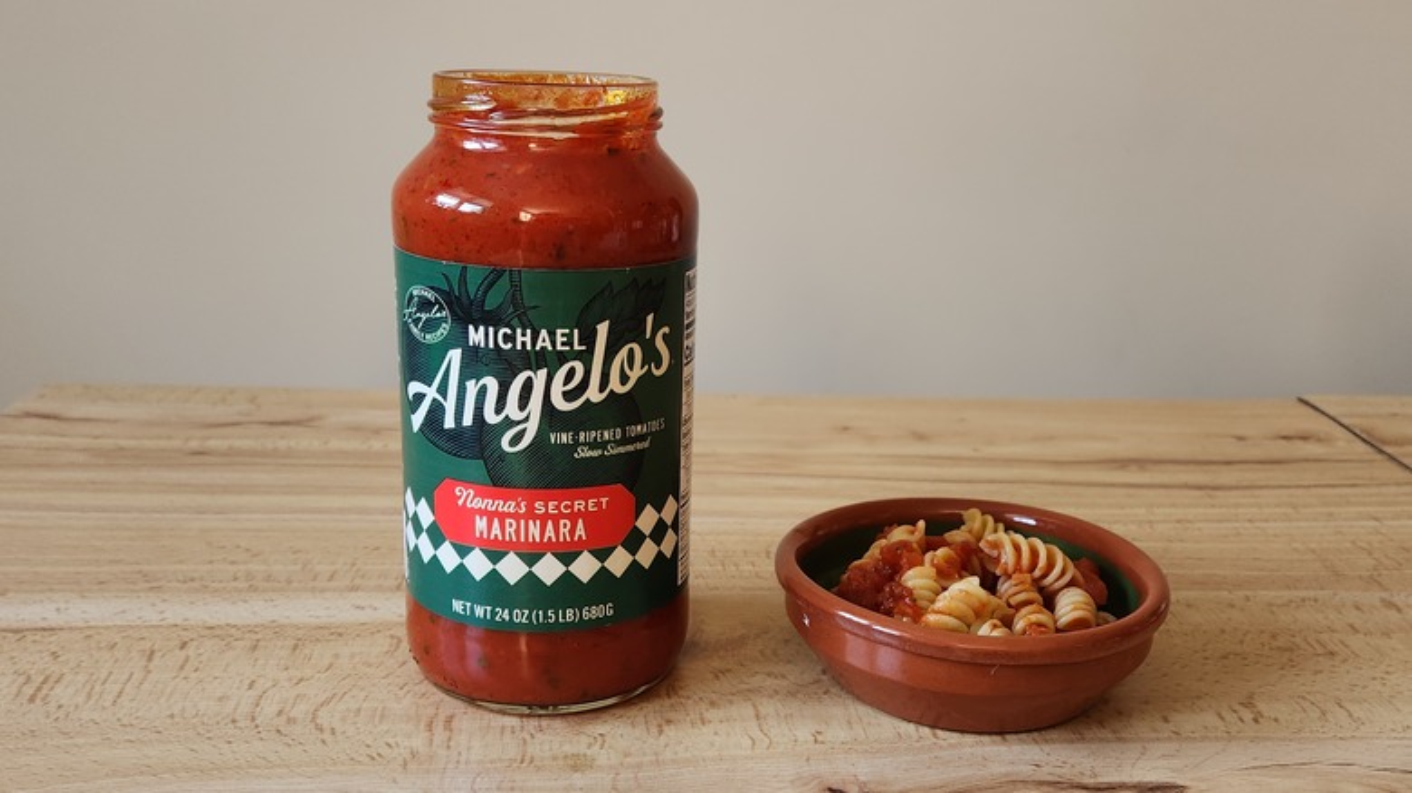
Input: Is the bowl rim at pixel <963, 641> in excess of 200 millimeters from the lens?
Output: Yes.
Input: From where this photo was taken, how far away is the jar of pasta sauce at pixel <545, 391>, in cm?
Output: 60.8 centimeters.
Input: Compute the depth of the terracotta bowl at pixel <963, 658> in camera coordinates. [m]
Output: 0.606 meters.
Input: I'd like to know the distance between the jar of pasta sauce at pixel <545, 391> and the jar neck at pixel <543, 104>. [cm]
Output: 8.0 centimeters.
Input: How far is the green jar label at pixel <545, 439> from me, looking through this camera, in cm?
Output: 61.1 centimeters.
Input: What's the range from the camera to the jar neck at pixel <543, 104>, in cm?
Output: 61.5 centimeters.
